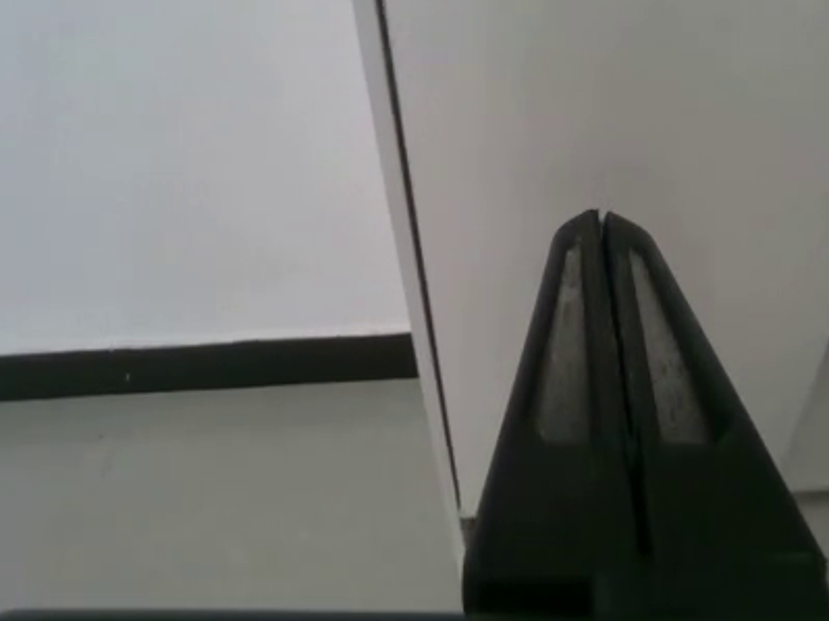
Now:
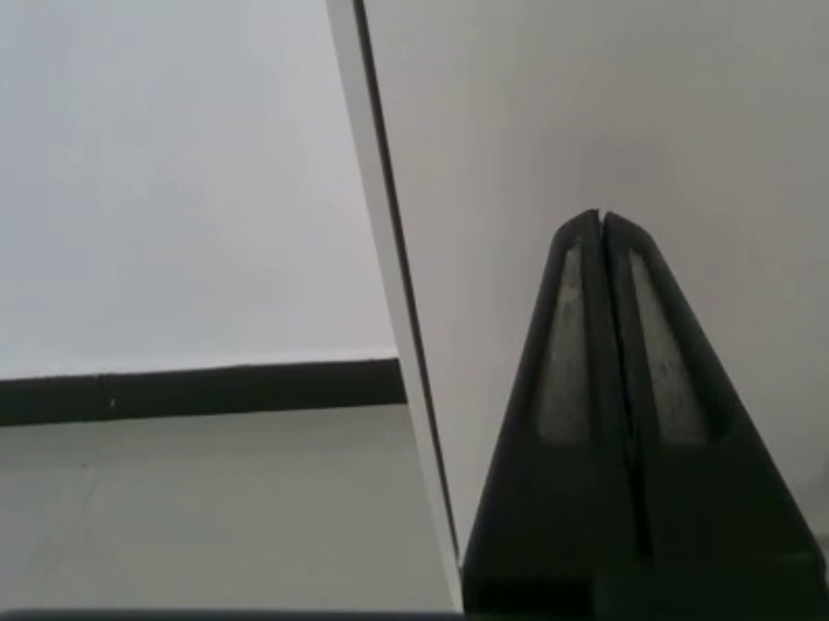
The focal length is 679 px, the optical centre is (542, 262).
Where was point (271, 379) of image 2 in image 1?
[280, 353]
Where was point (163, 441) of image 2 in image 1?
[176, 414]
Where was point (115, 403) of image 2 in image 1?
[130, 378]
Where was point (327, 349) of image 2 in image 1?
[333, 324]
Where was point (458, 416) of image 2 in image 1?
[462, 361]
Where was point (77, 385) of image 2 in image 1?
[94, 360]
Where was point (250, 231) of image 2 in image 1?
[261, 209]
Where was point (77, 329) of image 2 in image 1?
[95, 305]
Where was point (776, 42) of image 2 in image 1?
[742, 8]
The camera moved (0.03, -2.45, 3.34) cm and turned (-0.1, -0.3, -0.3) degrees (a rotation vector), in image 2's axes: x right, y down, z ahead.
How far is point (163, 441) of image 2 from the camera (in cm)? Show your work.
Same point in image 1: (176, 414)
Lens distortion: small
With the camera's turn undone = (176, 414) rotated by (0.1, 0.3, 0.3) degrees = (180, 410)
Parallax in y = 410 − 441 = -31 px
Pixels from centre = 410 − 262 = 148 px
Depth = (focal length × move down − pixels from centre × move ahead) ÷ parallax = (679 × (-2.45) − 148 × 3.34) ÷ (-31) = (-1663.55 − 494.32) ÷ (-31) = -2157.87 ÷ (-31) = 69.6 cm
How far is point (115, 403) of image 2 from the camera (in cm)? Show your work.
Same point in image 1: (130, 378)
Lens distortion: small
With the camera's turn undone = (130, 378) rotated by (0.1, 0.3, 0.3) degrees = (134, 374)
Parallax in y = 374 − 403 = -29 px
Pixels from centre = 374 − 262 = 112 px
Depth = (focal length × move down − pixels from centre × move ahead) ÷ parallax = (679 × (-2.45) − 112 × 3.34) ÷ (-29) = (-1663.55 − 374.08) ÷ (-29) = -2037.63 ÷ (-29) = 70.3 cm
